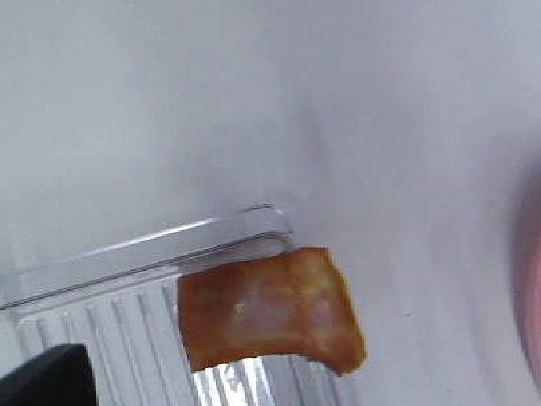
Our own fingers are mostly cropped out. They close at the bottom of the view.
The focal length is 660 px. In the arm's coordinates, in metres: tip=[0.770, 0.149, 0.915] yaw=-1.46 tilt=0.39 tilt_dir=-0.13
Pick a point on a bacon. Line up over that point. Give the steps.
Bacon: pixel (283, 303)
Spot straight below the gripper: (322, 308)
Error right in the image ≈ -0.013 m
Error up in the image ≈ -0.007 m
Image right, in the arm's axes = (cos(yaw), sin(yaw)) = (cos(-1.46), sin(-1.46)) = (0.111, -0.994)
Image up, in the arm's axes = (-sin(yaw), cos(yaw)) = (0.994, 0.111)
Move = error right × image right + error up × image up = -0.013 × (0.111, -0.994) + (-0.007) × (0.994, 0.111) = (-0.008, 0.012) m
New position = tip + move = (0.770, 0.149) + (-0.008, 0.012) = (0.762, 0.161) m
Length of the move = √((-0.008)² + 0.012²) = 0.014 m
Lined up already (within 0.02 m)? 0.014 < 0.02, so yes
